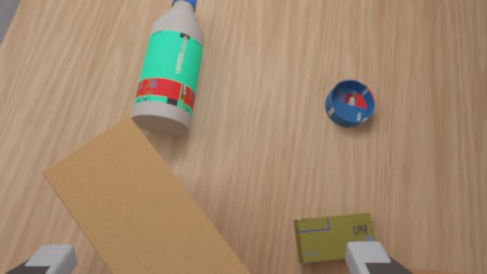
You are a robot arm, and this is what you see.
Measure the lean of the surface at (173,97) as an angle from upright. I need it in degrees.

65°

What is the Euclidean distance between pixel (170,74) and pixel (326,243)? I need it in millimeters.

252 millimetres

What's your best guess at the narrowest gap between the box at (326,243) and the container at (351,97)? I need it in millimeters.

109 millimetres

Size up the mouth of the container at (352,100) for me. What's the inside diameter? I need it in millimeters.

55 millimetres

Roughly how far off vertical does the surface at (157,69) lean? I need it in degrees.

74°

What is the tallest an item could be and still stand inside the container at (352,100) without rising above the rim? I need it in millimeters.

20 millimetres

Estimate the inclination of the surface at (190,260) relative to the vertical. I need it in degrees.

90°

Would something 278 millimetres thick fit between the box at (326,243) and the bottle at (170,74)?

No

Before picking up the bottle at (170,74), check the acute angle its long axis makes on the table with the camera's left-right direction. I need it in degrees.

84°

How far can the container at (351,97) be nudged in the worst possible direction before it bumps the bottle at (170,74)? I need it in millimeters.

165 millimetres

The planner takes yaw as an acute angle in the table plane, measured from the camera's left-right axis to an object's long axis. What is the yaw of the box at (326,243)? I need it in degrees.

6°

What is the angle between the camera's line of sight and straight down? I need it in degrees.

19°

